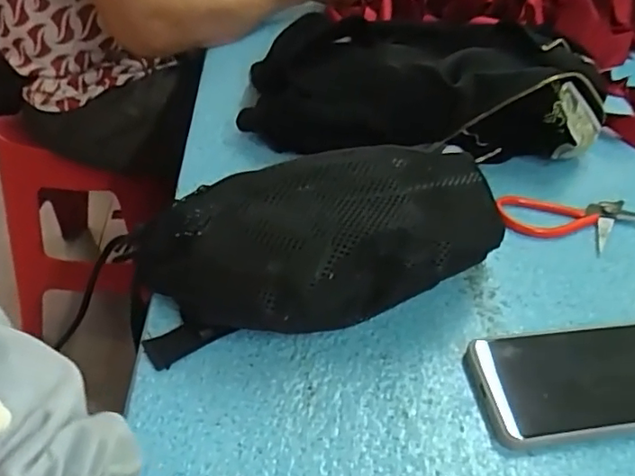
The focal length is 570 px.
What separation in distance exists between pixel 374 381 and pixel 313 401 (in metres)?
0.04

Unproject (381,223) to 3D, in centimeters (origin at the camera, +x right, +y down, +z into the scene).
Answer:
(4.0, -0.9, 35.4)

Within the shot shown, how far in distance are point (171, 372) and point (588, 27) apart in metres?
0.55

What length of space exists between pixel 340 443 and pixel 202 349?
10.9 cm

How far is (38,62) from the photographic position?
752mm

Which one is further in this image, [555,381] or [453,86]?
[453,86]

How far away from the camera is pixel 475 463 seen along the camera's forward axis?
337 mm

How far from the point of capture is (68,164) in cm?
91.1

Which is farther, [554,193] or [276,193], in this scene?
[554,193]

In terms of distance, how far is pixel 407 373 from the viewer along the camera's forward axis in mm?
378

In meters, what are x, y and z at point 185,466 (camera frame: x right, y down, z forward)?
(-0.074, 0.129, 0.325)

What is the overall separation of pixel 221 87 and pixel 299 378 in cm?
35.4

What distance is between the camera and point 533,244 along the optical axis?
478 millimetres

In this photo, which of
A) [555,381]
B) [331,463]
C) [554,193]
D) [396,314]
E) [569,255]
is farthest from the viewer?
[554,193]

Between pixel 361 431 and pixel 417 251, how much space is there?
0.12 m

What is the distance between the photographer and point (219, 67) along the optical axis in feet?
2.08

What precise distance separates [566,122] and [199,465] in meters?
0.41

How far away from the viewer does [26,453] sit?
0.25m

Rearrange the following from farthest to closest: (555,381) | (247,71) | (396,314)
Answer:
(247,71), (396,314), (555,381)

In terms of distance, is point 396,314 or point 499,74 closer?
point 396,314

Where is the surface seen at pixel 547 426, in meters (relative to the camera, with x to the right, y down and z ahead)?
(0.141, 0.116, 0.345)

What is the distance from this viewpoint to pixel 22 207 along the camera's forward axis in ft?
3.17

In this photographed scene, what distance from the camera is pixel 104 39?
73.8cm
